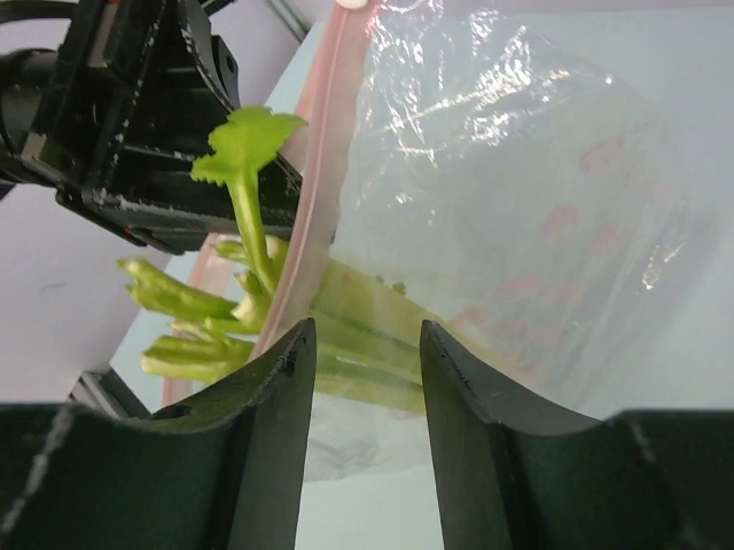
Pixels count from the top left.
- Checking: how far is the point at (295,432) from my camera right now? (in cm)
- 10.7cm.
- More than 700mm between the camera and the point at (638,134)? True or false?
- False.
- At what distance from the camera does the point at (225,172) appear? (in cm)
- 16.7cm.
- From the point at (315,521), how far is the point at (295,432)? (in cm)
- 40.4cm.
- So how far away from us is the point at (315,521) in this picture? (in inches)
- 17.7in.
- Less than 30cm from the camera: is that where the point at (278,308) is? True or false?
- True.
